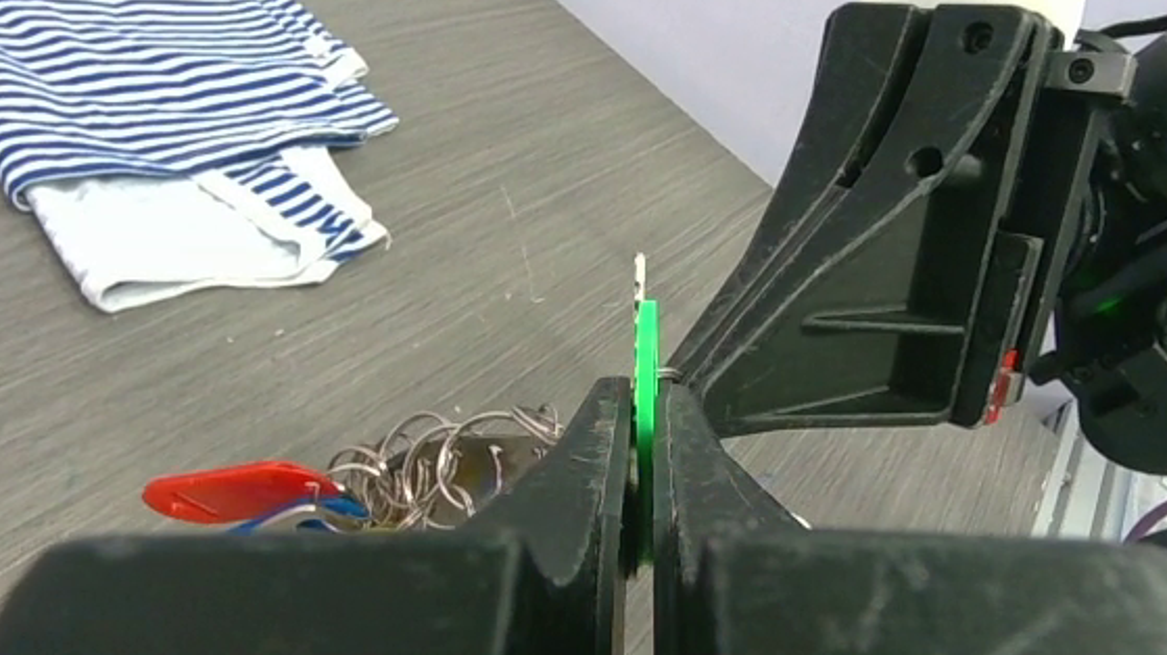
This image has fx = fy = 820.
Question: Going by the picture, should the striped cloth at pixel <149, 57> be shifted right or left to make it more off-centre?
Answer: left

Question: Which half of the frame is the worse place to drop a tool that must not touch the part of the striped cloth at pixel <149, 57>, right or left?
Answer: left

